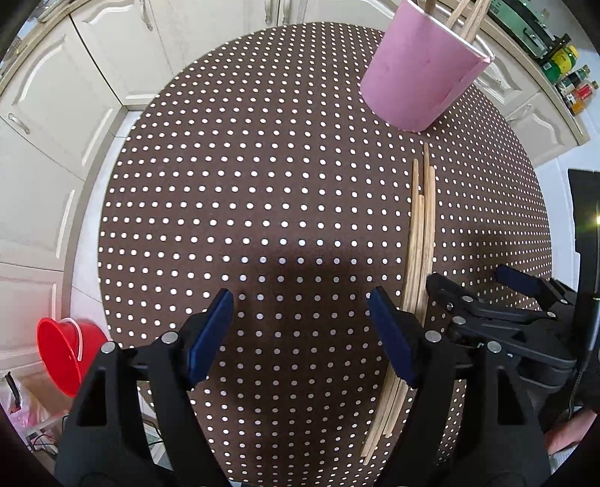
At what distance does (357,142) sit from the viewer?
170 millimetres

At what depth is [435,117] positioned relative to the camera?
0.523 ft

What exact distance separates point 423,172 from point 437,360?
0.525ft

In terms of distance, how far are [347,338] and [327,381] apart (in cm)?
3.5

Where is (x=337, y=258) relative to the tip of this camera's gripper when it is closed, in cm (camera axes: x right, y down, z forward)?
(2.4, -1.7, 2.2)

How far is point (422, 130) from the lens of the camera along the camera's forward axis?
0.182m

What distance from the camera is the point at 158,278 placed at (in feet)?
0.432

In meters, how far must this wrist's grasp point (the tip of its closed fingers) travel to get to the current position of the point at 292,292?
0.015

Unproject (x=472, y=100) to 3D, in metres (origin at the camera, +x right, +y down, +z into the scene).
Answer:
(0.241, -0.185, 0.220)

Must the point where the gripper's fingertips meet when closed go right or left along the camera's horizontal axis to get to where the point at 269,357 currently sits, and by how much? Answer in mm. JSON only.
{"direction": "left", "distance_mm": 21}

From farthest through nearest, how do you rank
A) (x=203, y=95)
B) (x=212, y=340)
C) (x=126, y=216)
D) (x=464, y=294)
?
(x=203, y=95), (x=126, y=216), (x=464, y=294), (x=212, y=340)

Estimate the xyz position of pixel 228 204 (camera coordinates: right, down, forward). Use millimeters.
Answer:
(-48, -18, 147)

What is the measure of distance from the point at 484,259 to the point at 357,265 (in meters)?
0.141

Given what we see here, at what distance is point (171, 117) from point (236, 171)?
3.25 inches

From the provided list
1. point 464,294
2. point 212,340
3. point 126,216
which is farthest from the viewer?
point 126,216

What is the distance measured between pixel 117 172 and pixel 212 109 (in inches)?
3.68

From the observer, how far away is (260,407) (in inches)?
4.91

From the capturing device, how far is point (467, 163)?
189 mm

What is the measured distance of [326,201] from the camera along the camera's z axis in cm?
15.7

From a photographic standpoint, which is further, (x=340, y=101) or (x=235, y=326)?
(x=340, y=101)

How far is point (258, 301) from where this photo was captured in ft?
0.458

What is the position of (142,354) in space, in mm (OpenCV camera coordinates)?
(-59, 46, 62)

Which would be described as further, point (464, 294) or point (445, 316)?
point (445, 316)

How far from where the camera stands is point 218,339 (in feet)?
0.292

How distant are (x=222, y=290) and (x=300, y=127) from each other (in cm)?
12.9

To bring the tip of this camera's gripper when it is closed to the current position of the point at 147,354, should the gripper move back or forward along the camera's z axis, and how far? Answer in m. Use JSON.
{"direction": "back", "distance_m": 0.070}

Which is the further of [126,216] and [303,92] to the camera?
[303,92]
